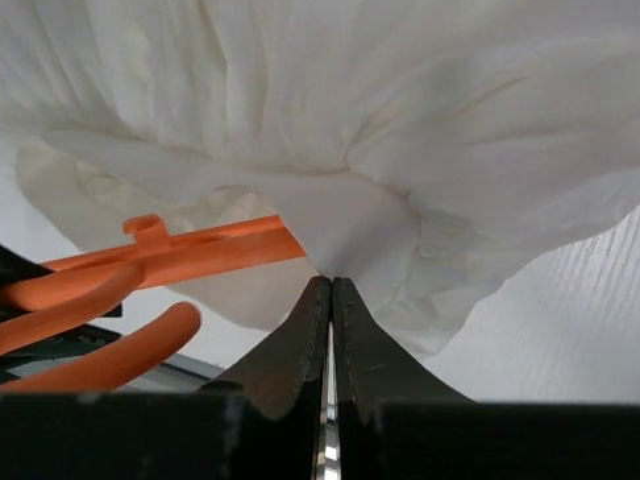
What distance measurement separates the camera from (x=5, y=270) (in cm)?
17.3

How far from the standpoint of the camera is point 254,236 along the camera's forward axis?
0.18 meters

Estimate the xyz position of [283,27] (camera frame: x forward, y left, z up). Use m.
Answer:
(0.213, 0.014, 0.085)

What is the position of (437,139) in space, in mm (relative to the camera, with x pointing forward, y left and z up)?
(200, -45, 39)

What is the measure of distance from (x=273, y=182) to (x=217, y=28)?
0.235 feet

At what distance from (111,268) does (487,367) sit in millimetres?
219

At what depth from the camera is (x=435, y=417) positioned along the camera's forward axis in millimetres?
36

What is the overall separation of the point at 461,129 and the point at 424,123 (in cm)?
1.4

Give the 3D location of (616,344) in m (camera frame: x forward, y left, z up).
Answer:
(0.277, -0.160, -0.056)

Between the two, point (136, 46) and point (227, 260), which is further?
point (136, 46)

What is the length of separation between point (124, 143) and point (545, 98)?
183 mm

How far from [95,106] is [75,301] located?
0.468 ft

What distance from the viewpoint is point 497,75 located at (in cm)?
19.9

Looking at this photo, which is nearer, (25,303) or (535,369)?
(25,303)

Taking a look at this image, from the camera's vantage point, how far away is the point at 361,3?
20.3 centimetres

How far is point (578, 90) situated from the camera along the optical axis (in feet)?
0.65

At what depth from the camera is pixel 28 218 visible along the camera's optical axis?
1.245 feet

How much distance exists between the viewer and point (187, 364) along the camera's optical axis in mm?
372

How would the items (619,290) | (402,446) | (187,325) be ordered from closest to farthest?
1. (402,446)
2. (187,325)
3. (619,290)

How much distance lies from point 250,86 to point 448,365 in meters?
0.19

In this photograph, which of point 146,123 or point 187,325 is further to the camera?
point 146,123

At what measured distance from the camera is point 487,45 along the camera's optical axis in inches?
7.85

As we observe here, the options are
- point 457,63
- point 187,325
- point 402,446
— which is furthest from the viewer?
point 457,63
